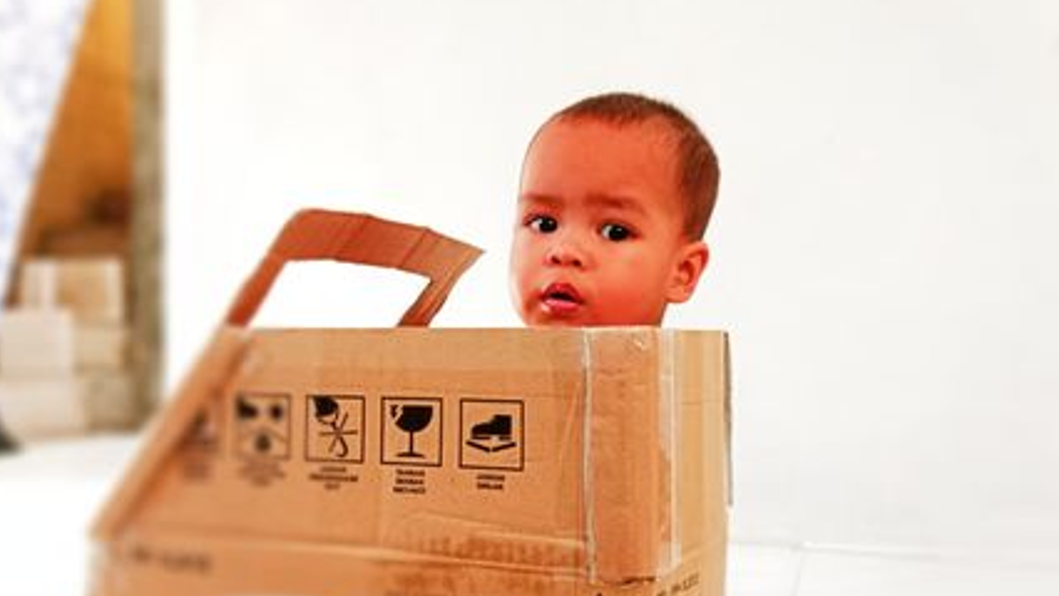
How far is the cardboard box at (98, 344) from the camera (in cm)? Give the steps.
Edges: (74, 346), (127, 346)
Physical size ≈ 15.7 cm
Apparent size = 127 - 74 = 53 px
Focal length ≈ 1150 px
Distance = focal length * physical size / apparent size = 1150 * 15.7 / 53 = 340.7 cm
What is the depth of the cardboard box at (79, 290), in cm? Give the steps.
Edges: (19, 290), (125, 290)
Physical size ≈ 31.9 cm
Apparent size = 125 - 19 = 106 px
Distance = focal length * physical size / apparent size = 1150 * 31.9 / 106 = 346.1 cm
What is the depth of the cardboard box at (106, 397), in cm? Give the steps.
Edges: (110, 370), (110, 431)
Physical size ≈ 18.0 cm
Apparent size = 431 - 370 = 61 px
Distance = focal length * physical size / apparent size = 1150 * 18.0 / 61 = 339.3 cm
